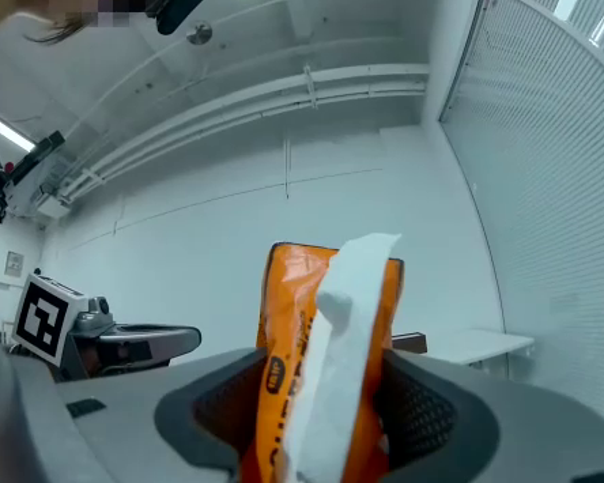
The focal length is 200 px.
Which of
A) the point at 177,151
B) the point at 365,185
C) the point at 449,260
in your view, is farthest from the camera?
the point at 177,151

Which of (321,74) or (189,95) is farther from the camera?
(189,95)

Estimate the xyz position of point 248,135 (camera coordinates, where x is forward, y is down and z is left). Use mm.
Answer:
(2405, -1323, 685)

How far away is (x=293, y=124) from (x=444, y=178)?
5.854 feet

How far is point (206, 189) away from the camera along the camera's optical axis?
2.30 m

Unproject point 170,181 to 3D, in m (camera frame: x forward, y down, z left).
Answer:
(2.527, -0.813, 1.783)

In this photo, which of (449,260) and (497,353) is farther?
(449,260)

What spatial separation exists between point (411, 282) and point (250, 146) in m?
2.26

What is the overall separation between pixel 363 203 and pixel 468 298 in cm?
123.1

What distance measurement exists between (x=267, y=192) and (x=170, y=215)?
4.269ft

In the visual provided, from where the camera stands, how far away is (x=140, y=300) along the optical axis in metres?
2.10

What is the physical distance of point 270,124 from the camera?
2376 mm

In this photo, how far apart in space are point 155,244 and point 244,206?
1270 mm

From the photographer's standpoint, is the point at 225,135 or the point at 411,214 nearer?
the point at 411,214

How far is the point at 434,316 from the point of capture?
4.506 ft

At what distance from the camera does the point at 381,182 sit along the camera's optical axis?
1.82 meters

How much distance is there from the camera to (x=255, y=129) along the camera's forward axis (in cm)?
240.6

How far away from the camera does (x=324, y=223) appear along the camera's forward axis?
1.83 metres

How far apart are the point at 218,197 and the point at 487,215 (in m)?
2.52

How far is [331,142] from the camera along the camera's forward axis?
2.09m

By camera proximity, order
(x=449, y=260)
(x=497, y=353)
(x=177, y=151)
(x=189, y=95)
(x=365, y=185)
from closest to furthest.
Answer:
(x=497, y=353)
(x=449, y=260)
(x=365, y=185)
(x=189, y=95)
(x=177, y=151)

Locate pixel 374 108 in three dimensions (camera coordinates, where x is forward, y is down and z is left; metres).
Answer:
(2.119, -1.603, -0.833)

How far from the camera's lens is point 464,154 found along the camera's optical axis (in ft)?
4.18
